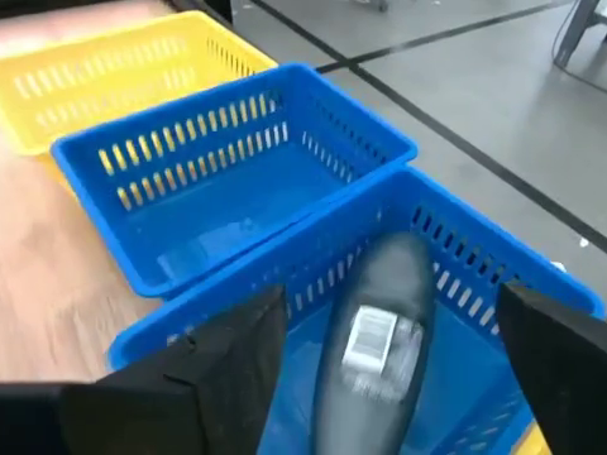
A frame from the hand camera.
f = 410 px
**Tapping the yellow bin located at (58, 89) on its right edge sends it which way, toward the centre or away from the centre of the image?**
away from the centre

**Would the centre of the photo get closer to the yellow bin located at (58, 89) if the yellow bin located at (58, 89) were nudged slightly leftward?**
no

